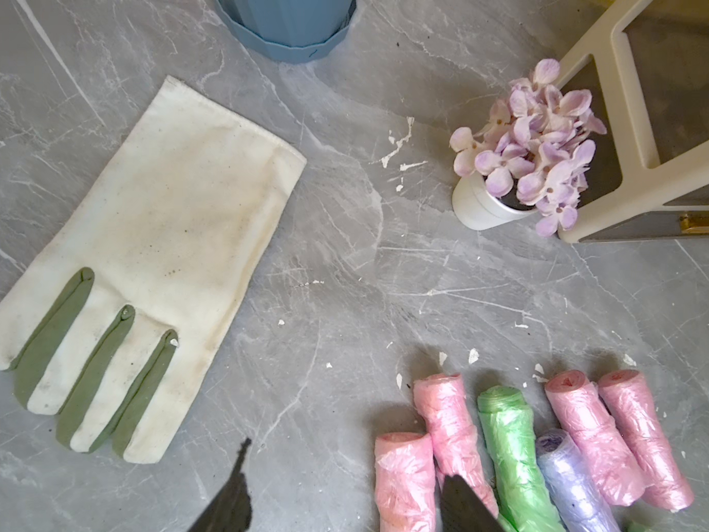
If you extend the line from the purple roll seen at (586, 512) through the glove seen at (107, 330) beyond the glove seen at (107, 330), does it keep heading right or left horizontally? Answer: left
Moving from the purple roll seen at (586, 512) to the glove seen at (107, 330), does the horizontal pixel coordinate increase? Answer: no
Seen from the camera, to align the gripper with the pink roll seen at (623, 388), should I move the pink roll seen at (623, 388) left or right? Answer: left
